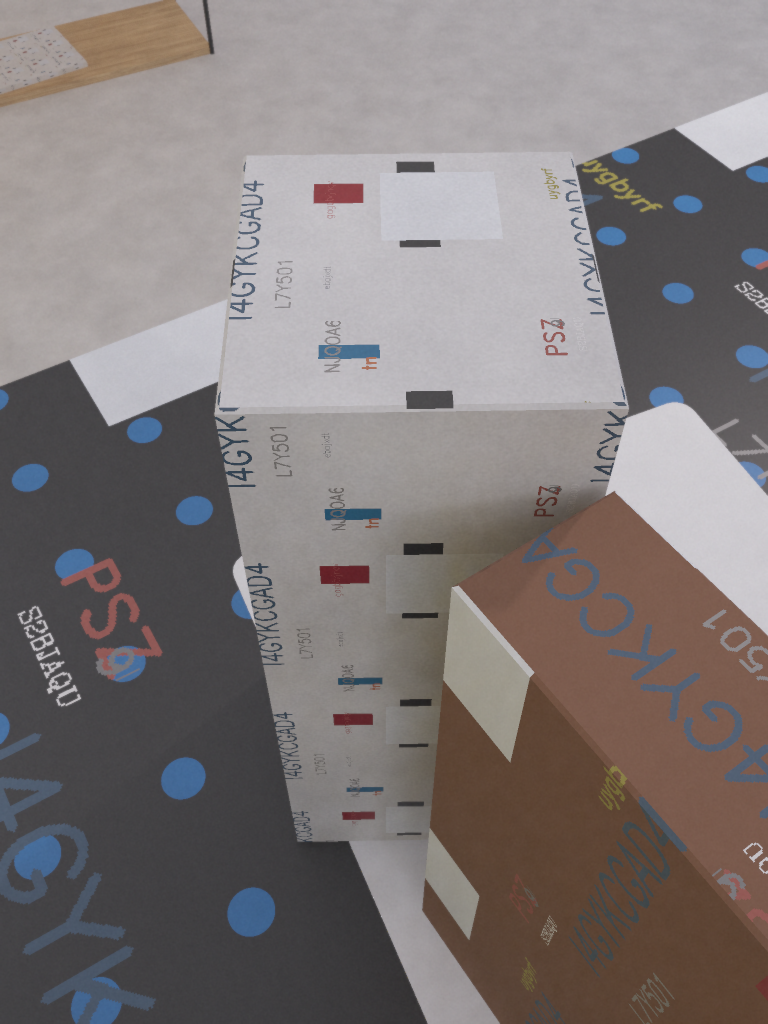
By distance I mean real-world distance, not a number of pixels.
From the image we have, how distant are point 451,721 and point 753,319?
0.34 metres

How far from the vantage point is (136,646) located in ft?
1.21

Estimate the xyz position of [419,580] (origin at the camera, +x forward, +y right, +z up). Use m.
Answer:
(0.207, 0.007, -0.014)

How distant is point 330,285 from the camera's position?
185 millimetres

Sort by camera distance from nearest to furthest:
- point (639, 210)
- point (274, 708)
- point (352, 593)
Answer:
point (352, 593)
point (274, 708)
point (639, 210)

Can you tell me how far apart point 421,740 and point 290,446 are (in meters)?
0.12

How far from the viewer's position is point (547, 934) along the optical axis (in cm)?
21.4

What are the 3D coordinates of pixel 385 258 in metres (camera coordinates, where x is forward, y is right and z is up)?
(0.190, 0.000, 0.047)

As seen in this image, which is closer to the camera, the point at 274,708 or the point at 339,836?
the point at 274,708

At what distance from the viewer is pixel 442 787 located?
0.753 ft

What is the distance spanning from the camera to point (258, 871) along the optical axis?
0.32 metres

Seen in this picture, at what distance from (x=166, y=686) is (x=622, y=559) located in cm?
22.6

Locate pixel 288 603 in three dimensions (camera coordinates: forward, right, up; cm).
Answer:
(21.3, -2.0, -1.9)

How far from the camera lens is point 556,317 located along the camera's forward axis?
0.18m

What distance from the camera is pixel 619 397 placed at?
16.8 cm

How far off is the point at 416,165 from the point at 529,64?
2.00 meters

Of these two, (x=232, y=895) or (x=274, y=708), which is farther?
(x=232, y=895)

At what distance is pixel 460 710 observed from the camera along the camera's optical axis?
0.638 ft

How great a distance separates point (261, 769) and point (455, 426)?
20.3 cm

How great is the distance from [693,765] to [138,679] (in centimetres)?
24.9

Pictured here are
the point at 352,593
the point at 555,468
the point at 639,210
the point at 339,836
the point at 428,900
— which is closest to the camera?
the point at 555,468

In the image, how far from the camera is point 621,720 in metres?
0.15

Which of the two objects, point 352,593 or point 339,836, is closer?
point 352,593
